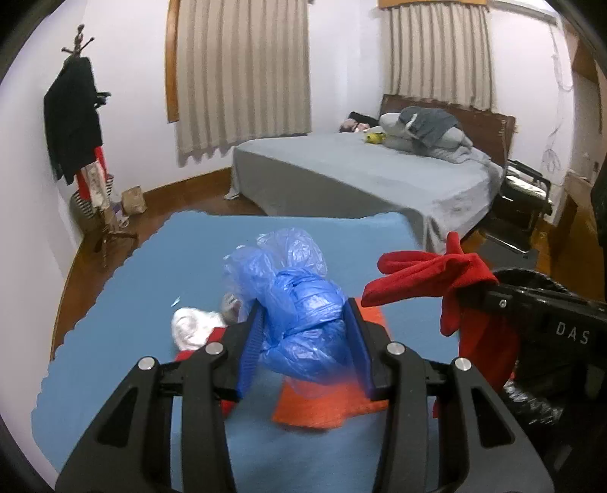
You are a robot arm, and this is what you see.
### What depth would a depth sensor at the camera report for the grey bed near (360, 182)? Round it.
0.9 metres

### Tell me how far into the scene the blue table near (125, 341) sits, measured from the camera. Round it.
0.2 metres

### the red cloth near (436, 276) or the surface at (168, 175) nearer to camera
the red cloth near (436, 276)

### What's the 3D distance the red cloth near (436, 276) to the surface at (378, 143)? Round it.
2.1 metres

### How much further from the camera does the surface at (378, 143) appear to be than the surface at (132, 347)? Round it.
1.7 metres

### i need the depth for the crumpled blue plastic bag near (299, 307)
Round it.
0.1 metres

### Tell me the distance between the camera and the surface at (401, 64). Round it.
2.1 metres

